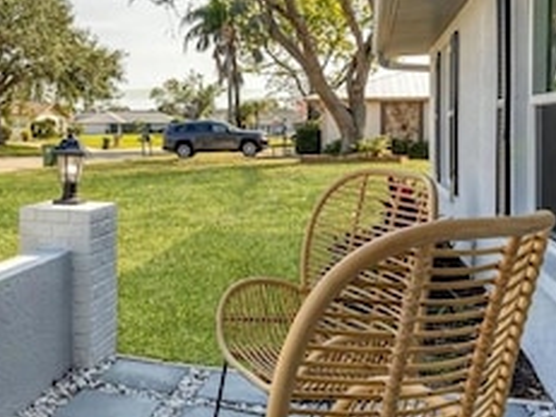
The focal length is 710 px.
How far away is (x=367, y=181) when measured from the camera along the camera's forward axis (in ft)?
12.1

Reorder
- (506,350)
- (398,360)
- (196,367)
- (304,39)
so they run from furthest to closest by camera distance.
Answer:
(304,39) → (196,367) → (506,350) → (398,360)

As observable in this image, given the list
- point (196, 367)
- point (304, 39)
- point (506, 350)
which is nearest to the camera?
point (506, 350)

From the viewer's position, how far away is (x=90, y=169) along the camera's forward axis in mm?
19322

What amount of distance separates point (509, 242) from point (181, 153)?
2399 centimetres

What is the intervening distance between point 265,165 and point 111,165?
16.5 ft

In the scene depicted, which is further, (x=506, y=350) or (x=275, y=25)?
(x=275, y=25)

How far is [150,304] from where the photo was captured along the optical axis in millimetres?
5242

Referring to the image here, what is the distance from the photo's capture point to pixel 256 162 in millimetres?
21268

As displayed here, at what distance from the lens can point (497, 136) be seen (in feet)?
17.2

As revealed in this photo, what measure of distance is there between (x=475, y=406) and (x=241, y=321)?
161 centimetres

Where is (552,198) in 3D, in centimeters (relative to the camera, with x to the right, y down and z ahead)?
(143, -8, 436)

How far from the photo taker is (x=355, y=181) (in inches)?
147

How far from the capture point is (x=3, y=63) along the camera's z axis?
29735 millimetres

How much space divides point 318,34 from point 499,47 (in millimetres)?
20540

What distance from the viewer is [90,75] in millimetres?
32521

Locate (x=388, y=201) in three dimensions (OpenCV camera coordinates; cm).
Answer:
(50, -5, 369)

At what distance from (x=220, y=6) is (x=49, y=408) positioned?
3579 cm

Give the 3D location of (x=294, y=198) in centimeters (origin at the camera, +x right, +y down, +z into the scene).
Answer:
(19, -20, 1223)

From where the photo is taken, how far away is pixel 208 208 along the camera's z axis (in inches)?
435

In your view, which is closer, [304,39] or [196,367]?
[196,367]

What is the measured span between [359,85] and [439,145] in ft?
37.9

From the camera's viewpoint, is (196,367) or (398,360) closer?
(398,360)
